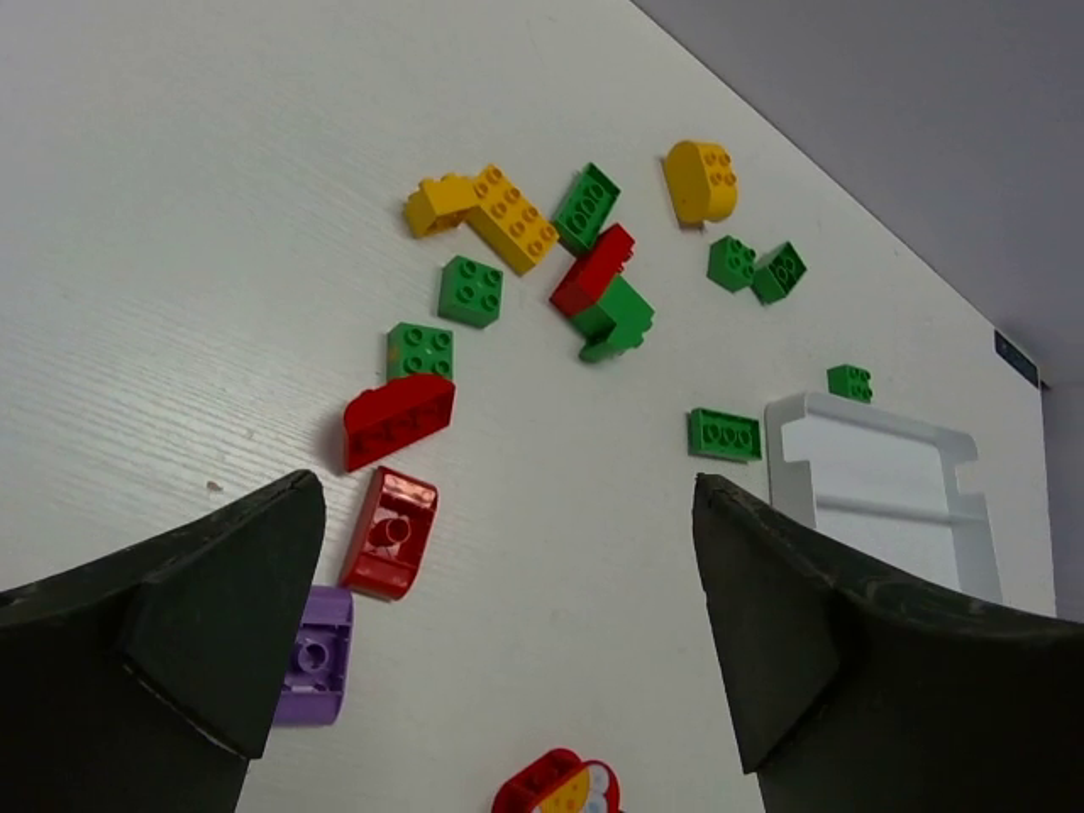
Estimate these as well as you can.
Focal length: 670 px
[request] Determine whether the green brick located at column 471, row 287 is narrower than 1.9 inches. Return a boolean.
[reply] True
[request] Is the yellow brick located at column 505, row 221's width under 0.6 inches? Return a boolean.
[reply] False
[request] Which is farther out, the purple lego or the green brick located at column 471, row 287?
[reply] The more distant is the green brick.
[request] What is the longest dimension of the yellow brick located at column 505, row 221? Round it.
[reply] Best guess, 2 inches.
